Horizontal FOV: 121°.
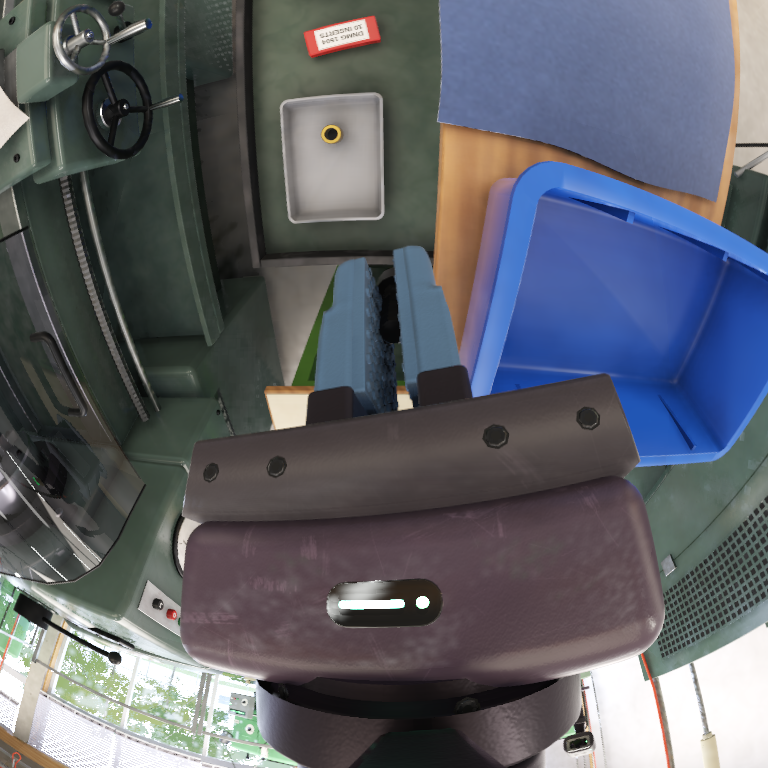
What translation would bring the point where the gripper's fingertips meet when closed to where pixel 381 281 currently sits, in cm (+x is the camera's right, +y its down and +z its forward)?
(-0.4, -0.6, 0.5)

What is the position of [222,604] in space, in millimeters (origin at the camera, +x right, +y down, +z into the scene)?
(-31, 42, 56)

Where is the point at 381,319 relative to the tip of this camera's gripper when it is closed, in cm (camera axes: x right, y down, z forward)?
(-0.4, 1.2, -1.5)

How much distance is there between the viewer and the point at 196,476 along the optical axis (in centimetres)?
7.5

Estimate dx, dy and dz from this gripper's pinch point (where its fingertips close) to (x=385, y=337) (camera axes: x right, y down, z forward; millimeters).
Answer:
(-3, 18, -14)

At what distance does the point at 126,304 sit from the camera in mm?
860

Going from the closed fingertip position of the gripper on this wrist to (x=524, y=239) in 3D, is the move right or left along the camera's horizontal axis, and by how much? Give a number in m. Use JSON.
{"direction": "right", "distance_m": 0.058}

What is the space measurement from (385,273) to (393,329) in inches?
1.44

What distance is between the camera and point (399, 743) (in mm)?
24

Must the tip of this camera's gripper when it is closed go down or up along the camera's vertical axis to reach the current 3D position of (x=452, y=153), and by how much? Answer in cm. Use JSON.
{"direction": "up", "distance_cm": 11.7}

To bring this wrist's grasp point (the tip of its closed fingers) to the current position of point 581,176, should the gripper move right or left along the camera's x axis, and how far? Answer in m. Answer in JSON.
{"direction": "right", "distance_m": 0.081}

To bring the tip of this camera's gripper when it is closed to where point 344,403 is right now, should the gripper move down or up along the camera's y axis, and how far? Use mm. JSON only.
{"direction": "down", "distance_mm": 37}

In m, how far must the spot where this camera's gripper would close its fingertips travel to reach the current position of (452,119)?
0.149

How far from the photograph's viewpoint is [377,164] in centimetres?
38.7

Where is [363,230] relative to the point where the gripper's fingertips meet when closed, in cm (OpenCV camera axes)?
(-3.0, -16.8, 31.8)

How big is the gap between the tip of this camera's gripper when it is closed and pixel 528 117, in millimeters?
173

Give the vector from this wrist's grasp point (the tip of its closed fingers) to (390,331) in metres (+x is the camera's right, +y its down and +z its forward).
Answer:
(-0.001, 0.016, -0.016)

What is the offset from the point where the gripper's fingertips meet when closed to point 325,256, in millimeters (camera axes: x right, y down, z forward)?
(-78, -130, 313)
